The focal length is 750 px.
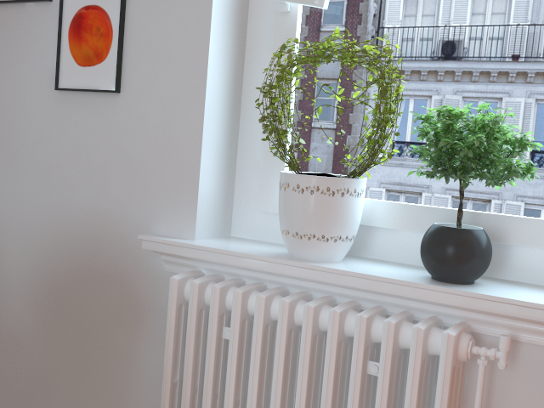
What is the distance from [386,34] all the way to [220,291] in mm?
734

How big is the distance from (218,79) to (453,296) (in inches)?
33.7

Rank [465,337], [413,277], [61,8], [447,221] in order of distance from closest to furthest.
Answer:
[465,337] < [413,277] < [447,221] < [61,8]

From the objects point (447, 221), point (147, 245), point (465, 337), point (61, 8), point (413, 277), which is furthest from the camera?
point (61, 8)

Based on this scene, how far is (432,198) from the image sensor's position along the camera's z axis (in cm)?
188

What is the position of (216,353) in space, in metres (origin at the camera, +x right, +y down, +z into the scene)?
(-0.14, 0.37, 1.85)

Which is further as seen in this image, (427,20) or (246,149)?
(246,149)

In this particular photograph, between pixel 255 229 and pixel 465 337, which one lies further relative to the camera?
pixel 255 229

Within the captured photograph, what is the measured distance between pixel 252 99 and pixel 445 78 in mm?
553

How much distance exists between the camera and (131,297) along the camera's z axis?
7.02 feet

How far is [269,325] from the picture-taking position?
1811 mm

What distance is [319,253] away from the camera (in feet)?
5.99

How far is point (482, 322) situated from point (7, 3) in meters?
1.72

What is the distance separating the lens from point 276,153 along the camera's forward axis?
1.93m

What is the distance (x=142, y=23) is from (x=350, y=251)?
854 millimetres

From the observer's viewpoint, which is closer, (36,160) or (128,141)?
(128,141)

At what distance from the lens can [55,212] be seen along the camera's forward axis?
2.28 metres

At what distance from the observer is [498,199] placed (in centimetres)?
181

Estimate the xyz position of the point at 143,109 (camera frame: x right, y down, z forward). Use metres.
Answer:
(-0.36, -0.27, 2.10)

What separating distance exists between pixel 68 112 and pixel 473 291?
129 cm

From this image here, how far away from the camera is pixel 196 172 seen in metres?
2.02

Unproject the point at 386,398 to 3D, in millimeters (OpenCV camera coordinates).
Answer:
(245, 417, 1636)

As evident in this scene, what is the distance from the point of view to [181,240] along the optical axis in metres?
2.01
